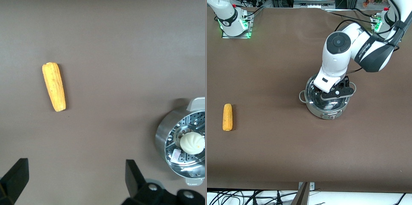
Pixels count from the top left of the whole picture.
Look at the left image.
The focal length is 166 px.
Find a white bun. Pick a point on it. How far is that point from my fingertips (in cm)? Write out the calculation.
Where the fingertips would meet: at (78, 163), depth ≈ 16.4 cm
White bun: at (192, 142), depth ≈ 54.8 cm
Forward = object depth − fingertip depth = 54.8 − 16.4 = 38.4 cm
Right of the fingertips ≈ 35.6 cm
Down from the fingertips ≈ 7.2 cm
Distance = √(forward² + right² + down²) = √(38.4² + 35.6² + 7.2²) = 52.9 cm
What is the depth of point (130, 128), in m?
0.587
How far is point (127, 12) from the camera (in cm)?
51.0
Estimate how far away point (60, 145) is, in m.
0.595
